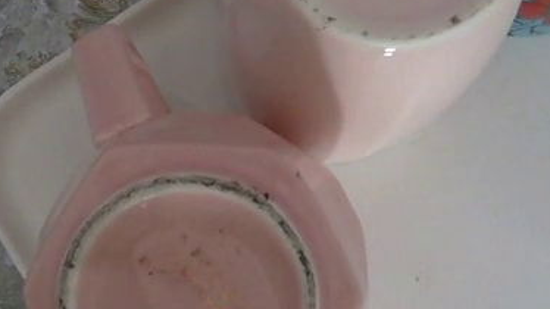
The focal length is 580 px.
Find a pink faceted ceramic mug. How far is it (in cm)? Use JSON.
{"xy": [196, 286], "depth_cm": 10.5}
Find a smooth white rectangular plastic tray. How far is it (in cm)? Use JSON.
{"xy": [522, 222], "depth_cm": 20.7}
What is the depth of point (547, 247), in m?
0.21
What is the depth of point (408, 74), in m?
0.12
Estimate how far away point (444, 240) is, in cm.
20.9
